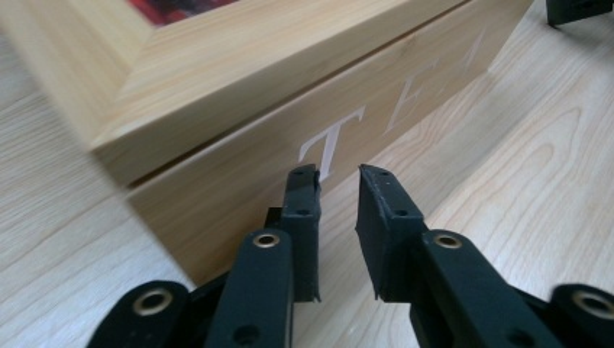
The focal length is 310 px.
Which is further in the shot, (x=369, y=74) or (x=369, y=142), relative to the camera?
(x=369, y=142)

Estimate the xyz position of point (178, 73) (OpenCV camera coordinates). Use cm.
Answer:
(-2.5, -2.0, 6.2)

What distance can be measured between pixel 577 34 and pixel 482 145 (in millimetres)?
179

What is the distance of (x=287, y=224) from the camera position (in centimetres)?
7.4

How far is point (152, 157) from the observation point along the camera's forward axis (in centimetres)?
6.0

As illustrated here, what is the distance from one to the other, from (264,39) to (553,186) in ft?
0.578

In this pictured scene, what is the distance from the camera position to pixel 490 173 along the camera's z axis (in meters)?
0.168

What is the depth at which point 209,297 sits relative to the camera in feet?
0.208

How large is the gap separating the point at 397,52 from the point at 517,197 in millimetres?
110

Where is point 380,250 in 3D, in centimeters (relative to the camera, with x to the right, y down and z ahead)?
(1.8, 1.9, 7.8)

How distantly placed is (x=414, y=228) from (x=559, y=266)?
0.116m

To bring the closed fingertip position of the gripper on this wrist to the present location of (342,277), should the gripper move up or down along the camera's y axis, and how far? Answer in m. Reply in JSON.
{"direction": "down", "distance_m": 0.036}

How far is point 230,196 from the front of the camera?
9.0cm

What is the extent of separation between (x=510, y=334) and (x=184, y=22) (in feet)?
0.279

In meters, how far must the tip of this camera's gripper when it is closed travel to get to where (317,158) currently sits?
0.014

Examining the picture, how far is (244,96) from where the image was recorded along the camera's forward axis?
6.7 centimetres

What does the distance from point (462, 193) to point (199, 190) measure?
134 millimetres

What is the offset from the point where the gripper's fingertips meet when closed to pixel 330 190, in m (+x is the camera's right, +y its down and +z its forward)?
(0.001, 0.002, 0.039)

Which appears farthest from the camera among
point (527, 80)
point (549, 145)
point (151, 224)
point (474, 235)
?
point (527, 80)

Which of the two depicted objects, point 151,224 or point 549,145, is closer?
point 151,224

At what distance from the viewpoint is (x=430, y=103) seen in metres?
0.175

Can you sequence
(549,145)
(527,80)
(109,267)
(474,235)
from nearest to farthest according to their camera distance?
(109,267) → (474,235) → (549,145) → (527,80)

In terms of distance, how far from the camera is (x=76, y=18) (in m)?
0.068

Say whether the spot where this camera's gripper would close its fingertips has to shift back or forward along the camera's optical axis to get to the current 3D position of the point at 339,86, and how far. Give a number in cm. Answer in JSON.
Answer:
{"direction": "back", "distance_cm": 2.0}

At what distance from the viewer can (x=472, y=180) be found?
0.164 m

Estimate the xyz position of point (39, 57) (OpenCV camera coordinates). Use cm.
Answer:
(-5.1, -2.2, 6.0)
